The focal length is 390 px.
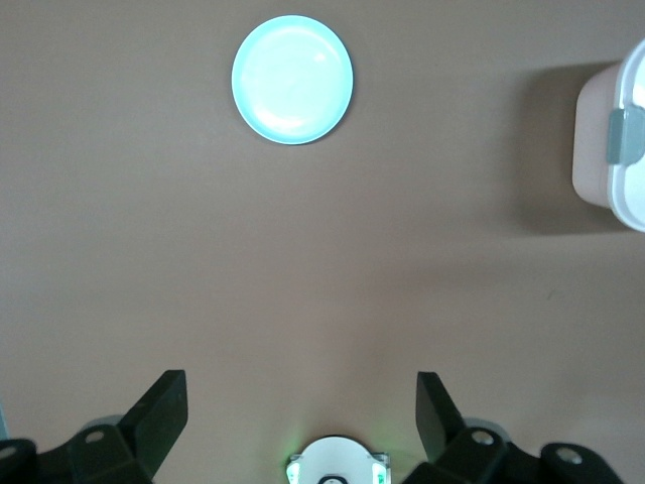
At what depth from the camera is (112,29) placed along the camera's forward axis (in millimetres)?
608

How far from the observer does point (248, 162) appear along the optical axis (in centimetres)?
63.9

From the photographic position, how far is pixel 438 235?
2.118 feet

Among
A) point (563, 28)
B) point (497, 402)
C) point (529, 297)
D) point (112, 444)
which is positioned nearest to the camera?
point (112, 444)

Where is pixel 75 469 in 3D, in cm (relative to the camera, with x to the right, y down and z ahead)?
(-6.0, 5.3, 9.3)

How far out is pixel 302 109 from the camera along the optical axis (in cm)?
61.1

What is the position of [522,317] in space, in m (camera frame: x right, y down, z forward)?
(0.338, 0.121, 0.667)

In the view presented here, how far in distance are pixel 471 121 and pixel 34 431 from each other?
0.999 metres

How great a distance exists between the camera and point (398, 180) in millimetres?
631

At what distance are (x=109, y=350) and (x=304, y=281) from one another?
1.301ft

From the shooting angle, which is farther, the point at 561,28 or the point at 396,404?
the point at 396,404

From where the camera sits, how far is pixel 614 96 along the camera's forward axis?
0.463m

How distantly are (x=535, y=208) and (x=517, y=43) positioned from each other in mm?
251

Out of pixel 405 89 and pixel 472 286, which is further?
pixel 472 286

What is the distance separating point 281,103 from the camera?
2.001 ft

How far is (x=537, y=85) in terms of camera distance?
589 millimetres

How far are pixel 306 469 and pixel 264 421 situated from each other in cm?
11.4

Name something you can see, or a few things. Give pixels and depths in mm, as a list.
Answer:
- round light-blue plate [292,79]: 602 mm
